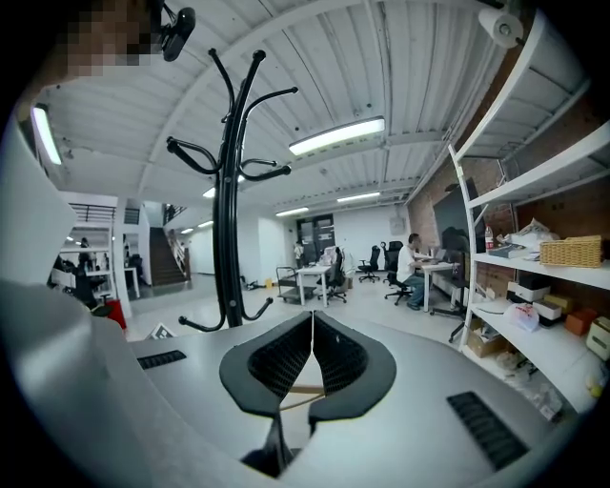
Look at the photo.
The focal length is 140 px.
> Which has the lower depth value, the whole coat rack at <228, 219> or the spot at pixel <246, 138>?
The whole coat rack at <228, 219> is closest.
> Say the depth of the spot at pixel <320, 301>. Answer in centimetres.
Roughly 297.4 cm.
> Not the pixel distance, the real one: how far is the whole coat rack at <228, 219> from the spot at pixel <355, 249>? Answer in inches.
195.6 in or so.
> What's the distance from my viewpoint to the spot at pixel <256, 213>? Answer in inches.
It's roughly 172.5 in from the lens.
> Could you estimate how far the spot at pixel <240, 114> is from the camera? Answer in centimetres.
27.4 cm or so.
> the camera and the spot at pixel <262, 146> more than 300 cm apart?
no
